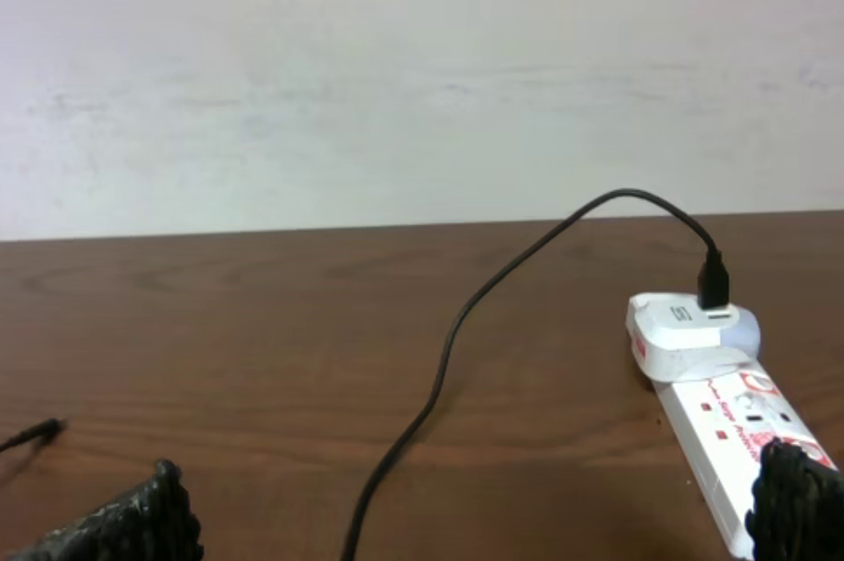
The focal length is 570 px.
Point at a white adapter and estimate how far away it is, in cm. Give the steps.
Pixel: (694, 345)
Edges: (677, 435), (775, 387)
Apparent span = sqrt((775 - 677)^2 + (435 - 387)^2) = 109 px
Physical span: about 6.4 cm
Distance = focal length * physical span / apparent span = 570 * 6.4 / 109 = 33.5 cm
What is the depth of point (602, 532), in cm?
27.9
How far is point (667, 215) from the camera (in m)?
0.611
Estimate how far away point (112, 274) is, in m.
0.559
